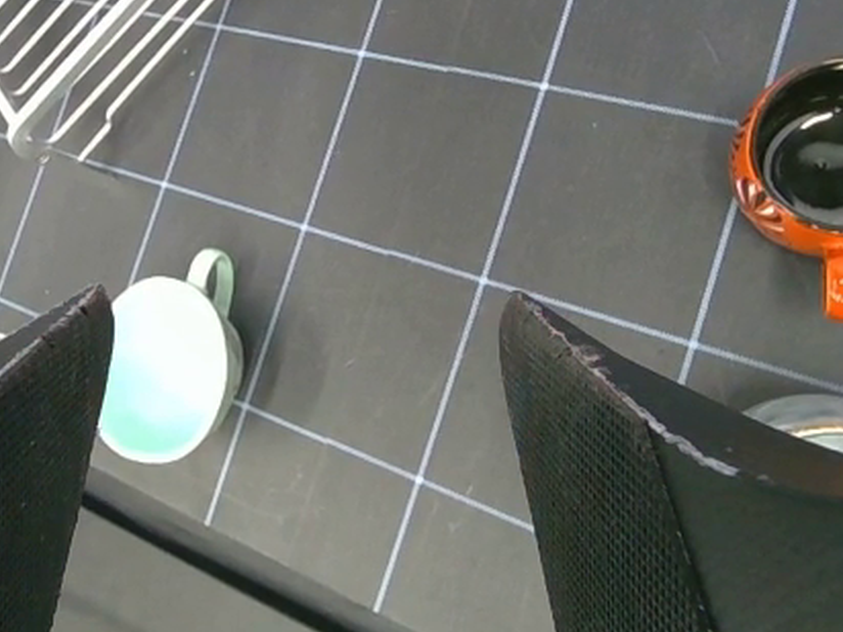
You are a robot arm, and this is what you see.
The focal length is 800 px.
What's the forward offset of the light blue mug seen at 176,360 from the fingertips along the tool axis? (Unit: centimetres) approximately 15.1 centimetres
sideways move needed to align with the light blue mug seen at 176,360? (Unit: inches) left: 3.2 inches
